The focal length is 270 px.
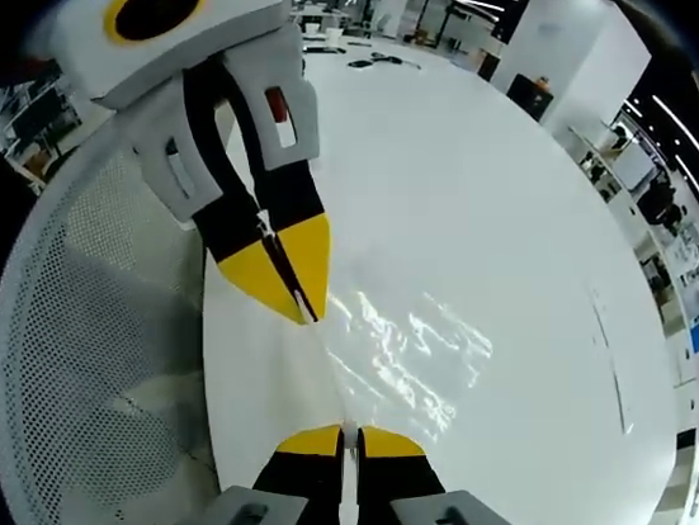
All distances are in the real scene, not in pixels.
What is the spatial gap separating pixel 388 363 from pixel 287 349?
0.290 feet

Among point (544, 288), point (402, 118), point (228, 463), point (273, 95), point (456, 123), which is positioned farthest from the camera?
point (456, 123)

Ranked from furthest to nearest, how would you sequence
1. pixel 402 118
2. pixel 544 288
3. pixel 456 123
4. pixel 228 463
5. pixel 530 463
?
pixel 456 123
pixel 402 118
pixel 544 288
pixel 530 463
pixel 228 463

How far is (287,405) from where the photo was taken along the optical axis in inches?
7.25

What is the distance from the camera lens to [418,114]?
517 millimetres

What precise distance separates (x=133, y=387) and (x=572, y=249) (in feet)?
2.174

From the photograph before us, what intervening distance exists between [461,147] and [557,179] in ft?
1.223

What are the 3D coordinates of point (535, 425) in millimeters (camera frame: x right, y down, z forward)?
(211, 172, 201)

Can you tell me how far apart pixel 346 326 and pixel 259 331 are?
0.252ft

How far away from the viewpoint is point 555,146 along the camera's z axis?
77.7 centimetres

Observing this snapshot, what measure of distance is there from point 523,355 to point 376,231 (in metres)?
0.224

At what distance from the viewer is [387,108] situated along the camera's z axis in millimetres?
502

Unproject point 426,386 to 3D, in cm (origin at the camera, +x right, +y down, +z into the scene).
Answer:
(7.0, 10.8, 21.2)

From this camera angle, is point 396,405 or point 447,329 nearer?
point 396,405

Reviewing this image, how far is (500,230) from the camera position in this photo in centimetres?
35.1

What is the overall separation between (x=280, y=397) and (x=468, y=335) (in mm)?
191

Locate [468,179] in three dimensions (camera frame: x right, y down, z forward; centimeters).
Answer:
(19.8, -14.5, 40.5)

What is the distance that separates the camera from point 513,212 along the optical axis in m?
0.387

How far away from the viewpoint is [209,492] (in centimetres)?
13.4

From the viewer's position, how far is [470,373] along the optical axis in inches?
8.86

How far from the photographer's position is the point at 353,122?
43.4 centimetres

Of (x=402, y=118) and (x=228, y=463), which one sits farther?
(x=402, y=118)

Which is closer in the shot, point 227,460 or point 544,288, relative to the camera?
point 227,460
